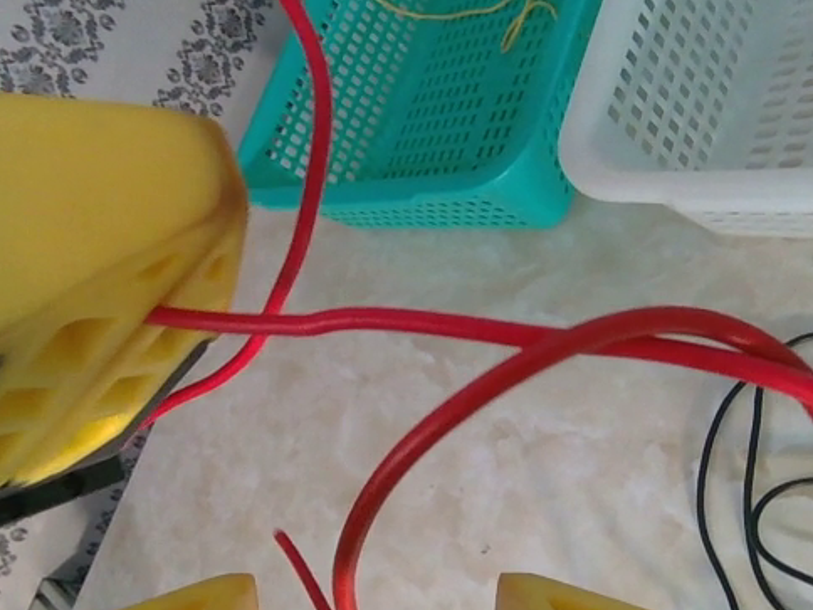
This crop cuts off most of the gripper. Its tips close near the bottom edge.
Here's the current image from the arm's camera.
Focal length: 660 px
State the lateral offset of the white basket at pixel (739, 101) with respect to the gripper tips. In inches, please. It's 8 inches right.
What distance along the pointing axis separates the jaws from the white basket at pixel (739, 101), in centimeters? Around 31 centimeters to go.
